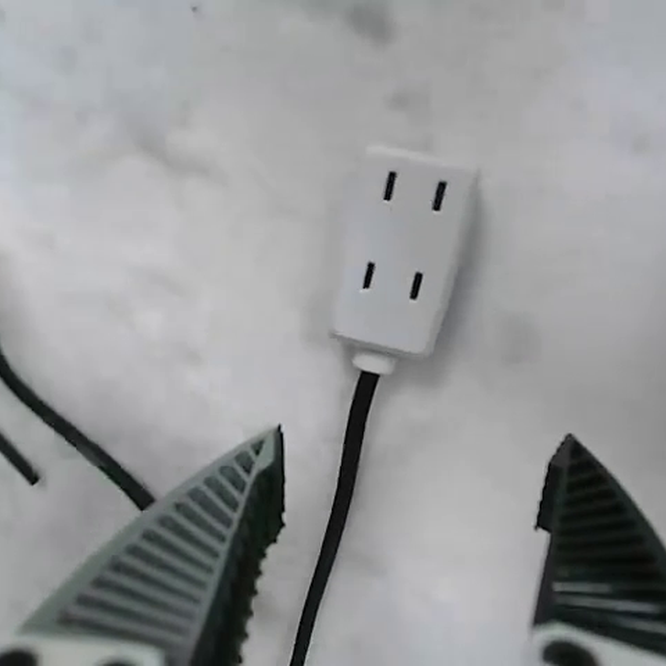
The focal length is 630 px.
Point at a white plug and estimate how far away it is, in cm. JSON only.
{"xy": [411, 201], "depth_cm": 14.6}
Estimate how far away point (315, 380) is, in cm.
17.2
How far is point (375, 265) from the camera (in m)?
0.150
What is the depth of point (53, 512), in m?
0.193
